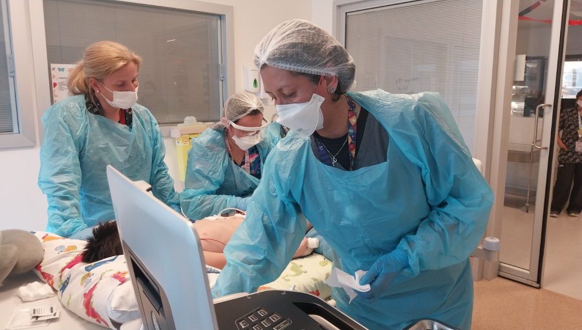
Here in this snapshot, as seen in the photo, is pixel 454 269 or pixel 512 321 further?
pixel 512 321

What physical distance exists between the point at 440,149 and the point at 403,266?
306mm

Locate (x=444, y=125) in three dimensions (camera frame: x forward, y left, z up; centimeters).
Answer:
(111, -40, 10)

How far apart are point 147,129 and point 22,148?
1054 mm

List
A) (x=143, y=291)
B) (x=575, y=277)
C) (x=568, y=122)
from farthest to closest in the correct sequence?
(x=568, y=122) → (x=575, y=277) → (x=143, y=291)

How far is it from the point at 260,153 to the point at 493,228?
169 centimetres

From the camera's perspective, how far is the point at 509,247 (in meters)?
3.06

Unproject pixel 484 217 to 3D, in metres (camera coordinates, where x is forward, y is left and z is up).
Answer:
(1.09, -0.49, -0.13)

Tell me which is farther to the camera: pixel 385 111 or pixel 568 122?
pixel 568 122

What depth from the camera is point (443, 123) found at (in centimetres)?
112

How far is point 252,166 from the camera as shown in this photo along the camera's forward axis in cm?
246

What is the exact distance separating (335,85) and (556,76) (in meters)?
2.08

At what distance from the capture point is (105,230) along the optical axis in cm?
148

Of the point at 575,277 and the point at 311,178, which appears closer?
the point at 311,178

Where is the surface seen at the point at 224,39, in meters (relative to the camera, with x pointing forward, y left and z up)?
(3.45, 0.53, 1.00)

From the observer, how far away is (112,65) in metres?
1.88

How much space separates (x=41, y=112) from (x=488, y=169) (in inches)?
113

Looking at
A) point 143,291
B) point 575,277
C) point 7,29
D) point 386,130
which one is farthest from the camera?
point 575,277

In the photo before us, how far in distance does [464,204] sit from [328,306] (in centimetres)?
46

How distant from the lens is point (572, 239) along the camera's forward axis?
160 inches

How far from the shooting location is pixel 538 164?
9.12ft

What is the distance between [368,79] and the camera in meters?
3.60

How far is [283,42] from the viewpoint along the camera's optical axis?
1.12m
